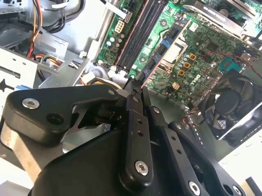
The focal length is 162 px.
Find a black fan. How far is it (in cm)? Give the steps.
Position in the image: (233, 106)
Opposite edges: (213, 135), (256, 84)
Apparent span = √((256 − 213)² + (135 − 84)²) = 67 px
Actual span ≈ 9.5 cm
Distance = focal length × actual span / apparent span = 162 × 9.5 / 67 = 23.0 cm
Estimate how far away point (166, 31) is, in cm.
29.1
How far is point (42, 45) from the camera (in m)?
0.27
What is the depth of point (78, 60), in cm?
32.7
